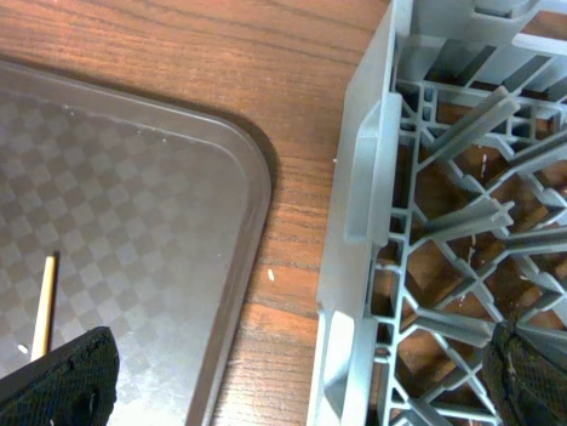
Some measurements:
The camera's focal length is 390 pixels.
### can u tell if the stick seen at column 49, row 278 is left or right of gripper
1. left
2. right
1

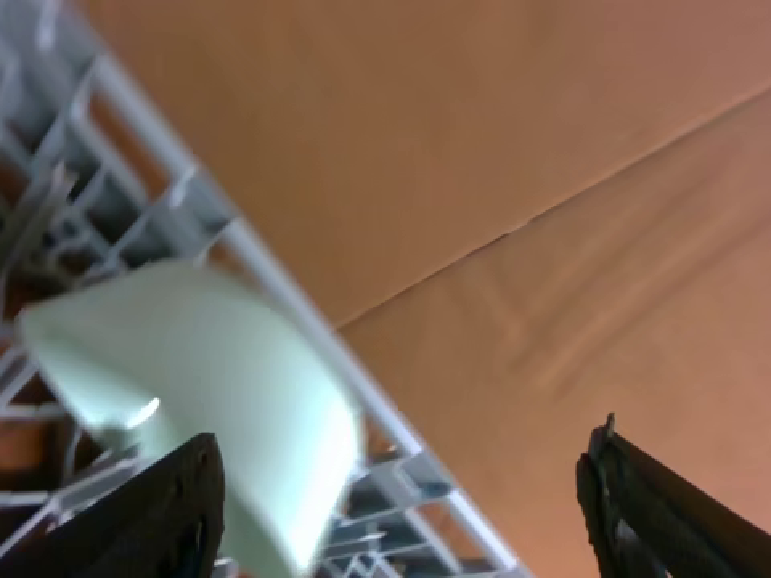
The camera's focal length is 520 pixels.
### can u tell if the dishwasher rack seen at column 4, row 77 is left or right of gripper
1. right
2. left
2

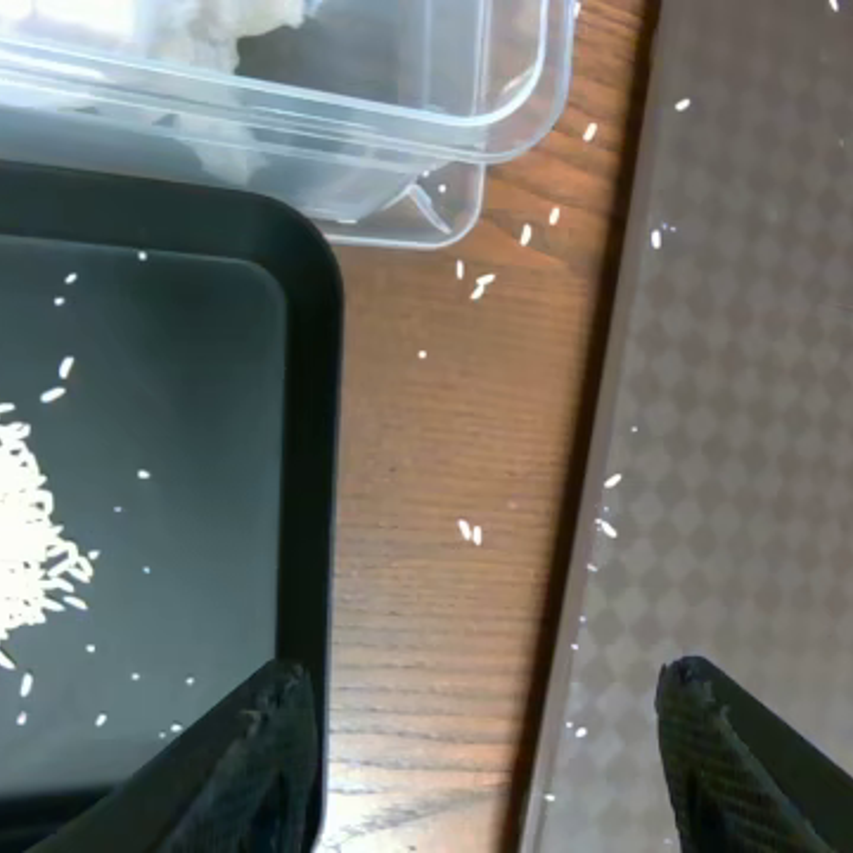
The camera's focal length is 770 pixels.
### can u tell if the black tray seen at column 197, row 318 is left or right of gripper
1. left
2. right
1

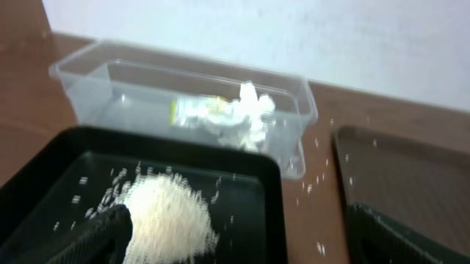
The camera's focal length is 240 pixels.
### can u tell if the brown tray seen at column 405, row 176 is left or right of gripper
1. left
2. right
2

